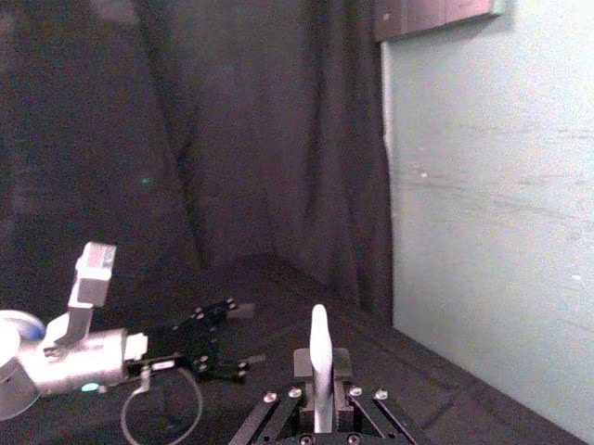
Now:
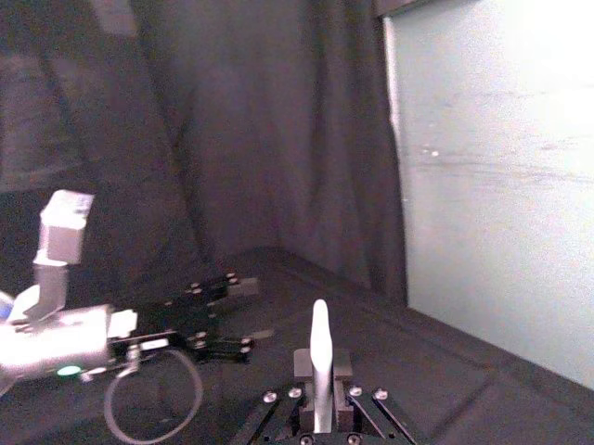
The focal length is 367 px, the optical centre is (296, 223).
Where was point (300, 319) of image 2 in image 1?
[290, 332]
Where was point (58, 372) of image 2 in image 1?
[82, 388]
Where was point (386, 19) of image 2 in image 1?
[384, 45]
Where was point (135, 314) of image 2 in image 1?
[146, 337]
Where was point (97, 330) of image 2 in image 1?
[115, 353]
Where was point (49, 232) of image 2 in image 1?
[81, 282]
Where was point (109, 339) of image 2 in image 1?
[124, 361]
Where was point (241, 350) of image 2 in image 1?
[238, 373]
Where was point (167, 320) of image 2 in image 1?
[174, 343]
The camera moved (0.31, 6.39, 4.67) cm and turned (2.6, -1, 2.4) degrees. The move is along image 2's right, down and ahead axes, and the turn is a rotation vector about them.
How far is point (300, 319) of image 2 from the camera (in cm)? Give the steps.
In image 1: (290, 332)
Lens distortion: small
With the camera's turn undone = (290, 332) rotated by (-2.6, 1, -2.4) degrees = (301, 350)
Disparity in y = 350 − 319 = 31 px
Pixels from centre = 350 − 223 = 127 px
Depth = (focal length × move down − pixels from centre × move ahead) / disparity = (367 × 6.39 − 127 × 4.67) / 31 = (2345.13 − 593.09) / 31 = 1752.04 / 31 = 56.5 cm
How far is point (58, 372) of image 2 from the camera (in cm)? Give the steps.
In image 1: (82, 388)
Lens distortion: small
With the camera's turn undone = (82, 388) rotated by (-2.6, 1, -2.4) degrees = (93, 416)
Disparity in y = 416 − 372 = 44 px
Pixels from centre = 416 − 223 = 193 px
Depth = (focal length × move down − pixels from centre × move ahead) / disparity = (367 × 6.39 − 193 × 4.67) / 44 = (2345.13 − 901.31) / 44 = 1443.82 / 44 = 32.8 cm
